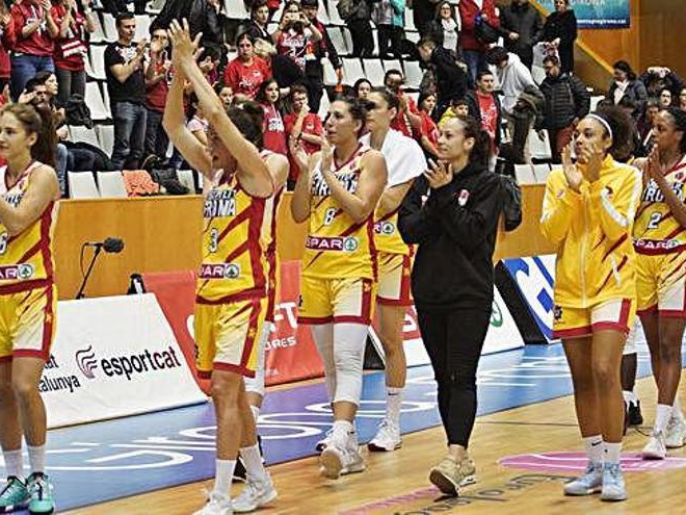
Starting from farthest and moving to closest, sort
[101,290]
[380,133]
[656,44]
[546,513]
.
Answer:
[656,44] > [101,290] > [380,133] > [546,513]

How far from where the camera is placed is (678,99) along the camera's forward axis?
73.6 feet

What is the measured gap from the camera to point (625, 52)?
27.7 meters

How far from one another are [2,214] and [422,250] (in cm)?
217

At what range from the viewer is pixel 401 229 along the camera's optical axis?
8.26 metres

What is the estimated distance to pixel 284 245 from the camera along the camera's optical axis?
49.6ft

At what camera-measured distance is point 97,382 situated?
458 inches

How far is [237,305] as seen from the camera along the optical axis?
7541mm

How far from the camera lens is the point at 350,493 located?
27.2 ft

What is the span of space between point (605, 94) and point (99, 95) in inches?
414

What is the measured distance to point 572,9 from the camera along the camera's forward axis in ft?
76.6

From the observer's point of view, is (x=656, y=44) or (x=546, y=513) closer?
(x=546, y=513)

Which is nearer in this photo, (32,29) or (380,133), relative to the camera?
(380,133)

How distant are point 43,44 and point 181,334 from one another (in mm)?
3803

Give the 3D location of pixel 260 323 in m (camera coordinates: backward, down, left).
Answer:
(-7.64, 0.32, 0.41)

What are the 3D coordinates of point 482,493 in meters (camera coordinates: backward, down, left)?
(-8.21, 1.25, -0.74)

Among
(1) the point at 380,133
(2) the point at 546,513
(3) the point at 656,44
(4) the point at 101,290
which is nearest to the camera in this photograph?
(2) the point at 546,513

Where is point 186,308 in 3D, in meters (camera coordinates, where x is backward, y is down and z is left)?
(-12.87, 0.42, 1.30)

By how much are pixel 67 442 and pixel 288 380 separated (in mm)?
3213

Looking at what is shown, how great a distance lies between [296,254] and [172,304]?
2.72 metres

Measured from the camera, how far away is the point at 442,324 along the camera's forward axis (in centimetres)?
811

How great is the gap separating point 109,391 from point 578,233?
4.79 meters

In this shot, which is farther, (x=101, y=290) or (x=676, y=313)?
(x=101, y=290)
